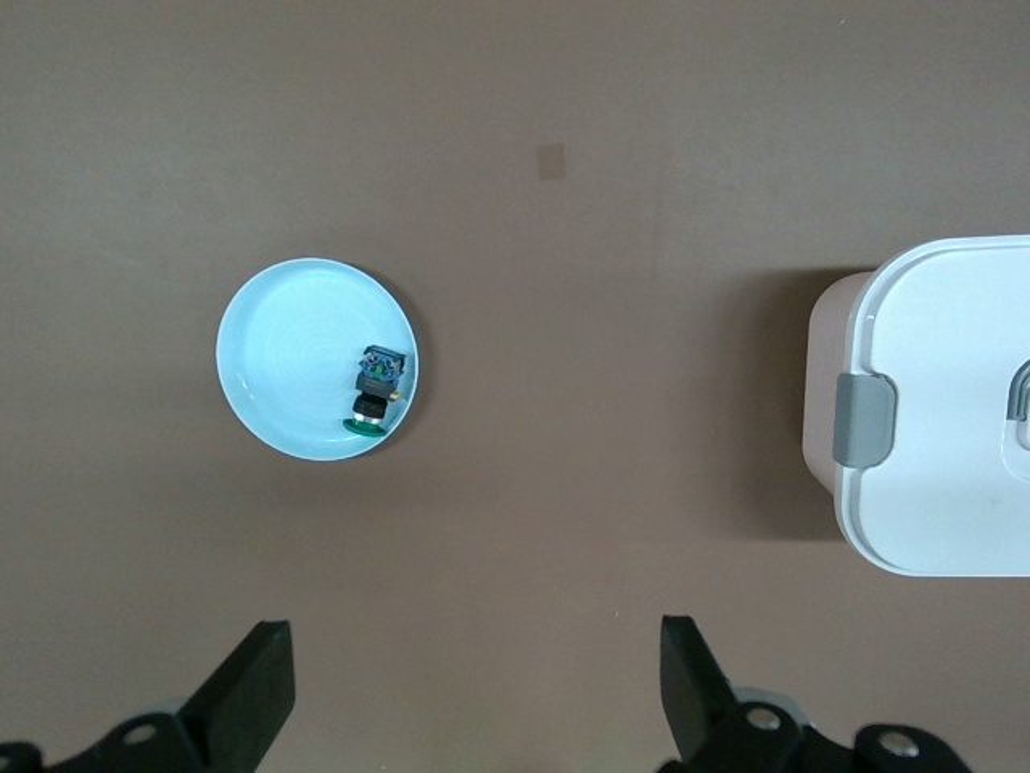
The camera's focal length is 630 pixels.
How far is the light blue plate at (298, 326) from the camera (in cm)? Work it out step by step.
Actual span ≈ 18.5 cm
Edges: (272, 268), (363, 451)
Span in the image = √((363 - 272)² + (451 - 268)²) = 204 px
Depth = focal length · actual span / span in the image = 630 · 18.5 / 204 = 57.1 cm
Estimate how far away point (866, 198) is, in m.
0.540
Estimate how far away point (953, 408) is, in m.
0.414
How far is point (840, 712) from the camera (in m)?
0.631
